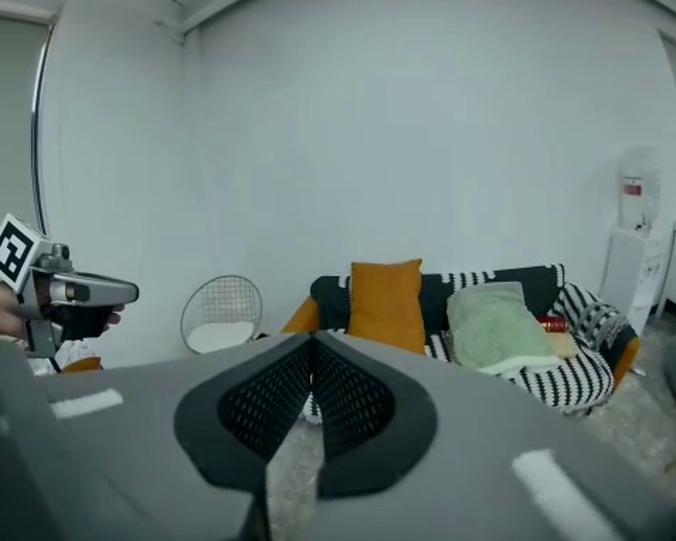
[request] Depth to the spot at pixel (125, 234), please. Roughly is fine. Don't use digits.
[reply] Ninety-five centimetres.
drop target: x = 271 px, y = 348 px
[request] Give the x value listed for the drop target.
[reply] 271 px
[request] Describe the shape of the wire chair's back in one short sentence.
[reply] The wire chair's back is rounded.
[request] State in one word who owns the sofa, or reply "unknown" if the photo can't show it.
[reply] Unknown
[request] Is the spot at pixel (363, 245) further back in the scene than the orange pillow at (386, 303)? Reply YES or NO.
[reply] YES.
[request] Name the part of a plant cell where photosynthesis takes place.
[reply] The chloroplast
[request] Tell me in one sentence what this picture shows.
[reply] A gripper is in front of a room with a sofa holding cushions and striped covers, a round wire chair, a water dispenser, and another handheld device at the left.
